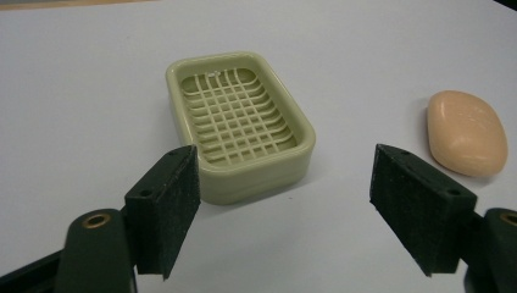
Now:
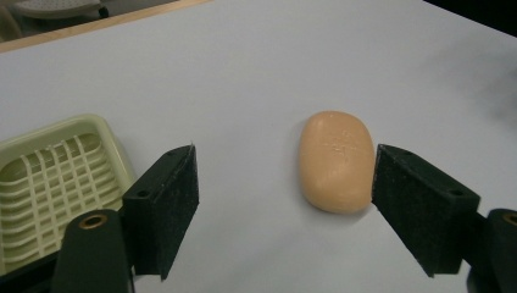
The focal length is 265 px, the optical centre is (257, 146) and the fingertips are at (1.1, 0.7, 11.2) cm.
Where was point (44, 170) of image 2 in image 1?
[211, 89]
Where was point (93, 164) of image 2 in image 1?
[250, 93]
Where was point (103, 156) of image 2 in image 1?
[259, 89]
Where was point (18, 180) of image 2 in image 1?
[193, 92]
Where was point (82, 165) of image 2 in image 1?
[241, 92]
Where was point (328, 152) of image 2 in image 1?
[464, 120]
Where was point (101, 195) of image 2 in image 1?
[263, 118]
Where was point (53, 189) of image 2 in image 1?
[221, 105]
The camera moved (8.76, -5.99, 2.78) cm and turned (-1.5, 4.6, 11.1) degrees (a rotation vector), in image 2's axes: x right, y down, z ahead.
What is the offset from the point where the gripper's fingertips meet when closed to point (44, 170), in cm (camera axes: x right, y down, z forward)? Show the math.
Same point in image 1: (211, 89)
Lens distortion: small
Corrected for the turn = (211, 89) rotated by (1.5, -4.6, -11.1) degrees = (177, 93)
Disparity in x = 177 - 44 = 133 px
Pixels from centre = 177 - 257 = -80 px
Depth = (focal length * move right - pixels from centre * move ahead) / disparity = (265 * 8.76 - (-80) * 2.78) / 133 = (2321.4 - (-222.4)) / 133 = 2543.8 / 133 = 19.1 cm
Right of the camera ~ -15.5 cm
Down from the camera ~ 1.8 cm
Offset = (right, down, depth) - fingertips = (-15.5, 1.8, 19.1) - (1.1, 0.7, 11.2) = (-16.6, 1.1, 7.9) cm
Would the fingertips close on that exact spot? no
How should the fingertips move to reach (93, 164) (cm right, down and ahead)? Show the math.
Same point in image 1: (250, 93)
Lens distortion: small
Corrected for the turn = (250, 93) rotated by (1.5, -4.6, -11.1) degrees = (218, 90)
Disparity in x = 218 - 93 = 125 px
Pixels from centre = 218 - 257 = -39 px
Depth = (focal length * move right - pixels from centre * move ahead) / disparity = (265 * 8.76 - (-39) * 2.78) / 125 = (2321.4 - (-108.42)) / 125 = 2429.82 / 125 = 19.4 cm
Right of the camera = (x - centre x) * depth / focal length = (93 - 257) * 19.4 / 265 = -12.0 cm
Down from the camera = (y - centre y) * depth / focal length = (164 - 146) * 19.4 / 265 = 1.3 cm
Offset = (right, down, depth) - fingertips = (-12.0, 1.3, 19.4) - (1.1, 0.7, 11.2) = (-13.1, 0.6, 8.2) cm
Would the fingertips close on that exact spot? no
